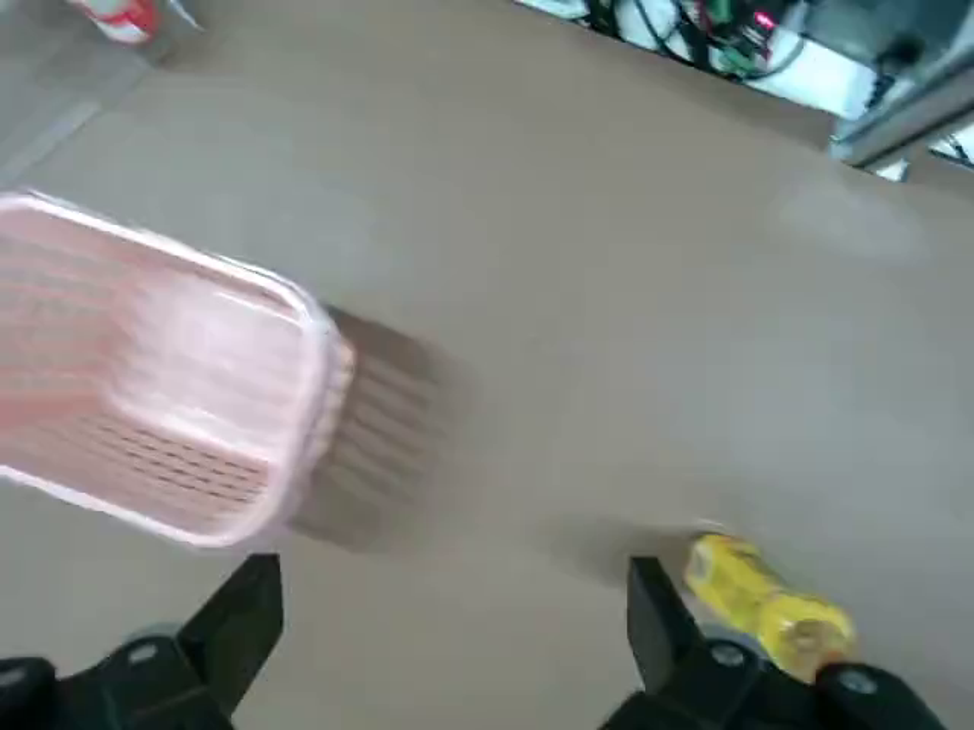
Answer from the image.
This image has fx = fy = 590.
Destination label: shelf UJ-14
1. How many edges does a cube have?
A cube has 12 edges.
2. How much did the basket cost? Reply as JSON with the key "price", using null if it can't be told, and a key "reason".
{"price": null, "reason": "The photo can't show what the basket cost."}
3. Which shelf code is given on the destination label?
The destination label gives shelf UJ-14.
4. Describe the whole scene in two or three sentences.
A pale pink plastic basket sits on the left of a plain greyish-brown surface, with a yellow item at the lower right. Black gripper fingers reach in from the bottom edge. Wires and electronics are visible at the top right, and a red and white object is partly in view at the top left.
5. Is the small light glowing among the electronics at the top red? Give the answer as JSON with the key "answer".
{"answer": "yes"}
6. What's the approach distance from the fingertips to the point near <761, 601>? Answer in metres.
About 0.237 m along the axis.
